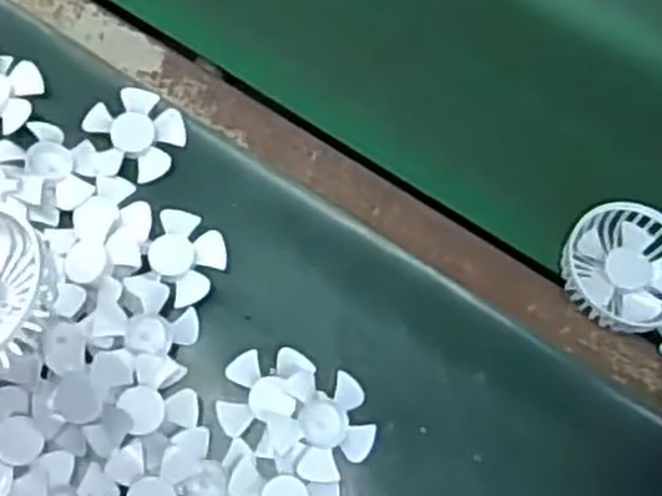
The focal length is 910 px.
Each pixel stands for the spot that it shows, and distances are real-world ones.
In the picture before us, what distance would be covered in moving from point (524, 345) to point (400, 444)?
4.36 inches

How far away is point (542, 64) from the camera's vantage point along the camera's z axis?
75.2 cm

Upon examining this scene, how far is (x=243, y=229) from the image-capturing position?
2.173ft

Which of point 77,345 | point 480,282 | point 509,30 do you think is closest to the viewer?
point 77,345

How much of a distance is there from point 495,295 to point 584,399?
3.70 inches

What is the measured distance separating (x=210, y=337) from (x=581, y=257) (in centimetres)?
27.3

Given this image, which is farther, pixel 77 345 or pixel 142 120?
pixel 142 120

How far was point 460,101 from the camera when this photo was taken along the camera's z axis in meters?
0.73

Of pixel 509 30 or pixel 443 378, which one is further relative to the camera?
pixel 509 30

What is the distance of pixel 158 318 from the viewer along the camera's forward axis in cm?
62.6

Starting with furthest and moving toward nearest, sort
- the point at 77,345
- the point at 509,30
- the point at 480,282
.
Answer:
the point at 509,30 → the point at 480,282 → the point at 77,345

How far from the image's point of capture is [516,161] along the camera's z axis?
717 millimetres

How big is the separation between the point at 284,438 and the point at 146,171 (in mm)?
223

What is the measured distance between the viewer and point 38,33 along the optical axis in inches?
27.64

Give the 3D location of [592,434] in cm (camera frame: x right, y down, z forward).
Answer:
(17.8, 12.7, 62.5)

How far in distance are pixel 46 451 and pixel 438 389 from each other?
0.880ft

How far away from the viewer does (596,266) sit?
659 millimetres

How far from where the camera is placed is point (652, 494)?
61.7 centimetres

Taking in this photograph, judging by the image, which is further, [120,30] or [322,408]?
[120,30]

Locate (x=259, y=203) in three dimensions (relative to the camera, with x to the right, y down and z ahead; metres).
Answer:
(-0.052, -0.032, 0.664)

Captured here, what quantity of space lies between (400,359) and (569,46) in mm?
314

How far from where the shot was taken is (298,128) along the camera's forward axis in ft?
2.31

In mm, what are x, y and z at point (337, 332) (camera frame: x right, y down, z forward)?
(4, 59, 640)
